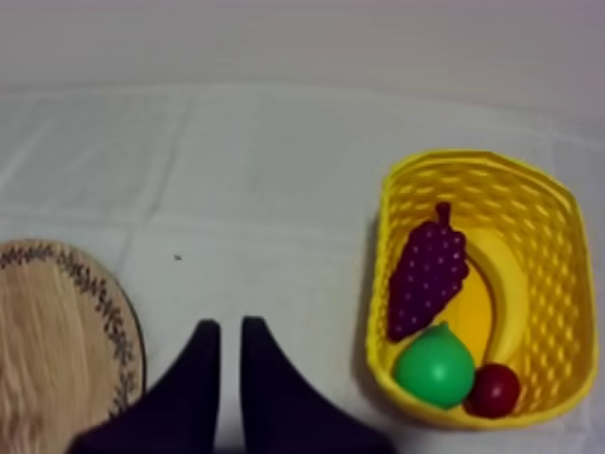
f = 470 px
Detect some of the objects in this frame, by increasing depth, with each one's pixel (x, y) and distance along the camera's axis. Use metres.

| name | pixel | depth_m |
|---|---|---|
| green round fruit | [436, 368] | 0.282 |
| red round fruit | [495, 393] | 0.289 |
| yellow basket | [556, 361] | 0.310 |
| purple grape bunch | [431, 268] | 0.367 |
| yellow banana | [500, 267] | 0.380 |

